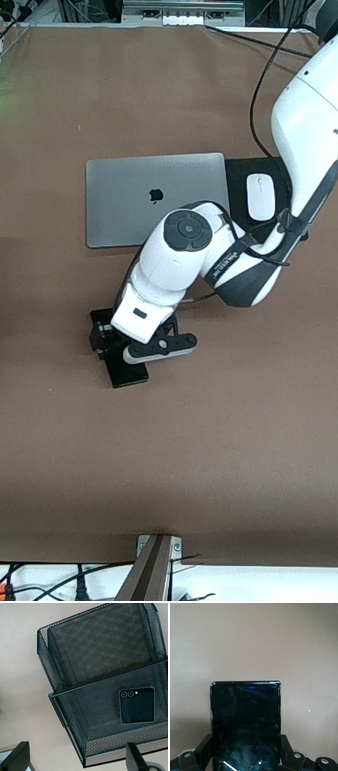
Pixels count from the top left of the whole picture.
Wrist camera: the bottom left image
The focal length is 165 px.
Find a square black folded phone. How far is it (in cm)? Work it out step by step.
Location: (137, 704)
Opposite edges: (120, 706), (154, 703)
Span in pixels = sqrt((154 - 120)^2 + (706 - 703)^2) = 34 px
Real span ≈ 7.0 cm
Distance = focal length * real span / span in pixels = 165 * 7.0 / 34 = 34.0 cm
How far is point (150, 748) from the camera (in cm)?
37.7
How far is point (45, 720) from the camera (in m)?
0.530
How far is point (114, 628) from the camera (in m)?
0.424
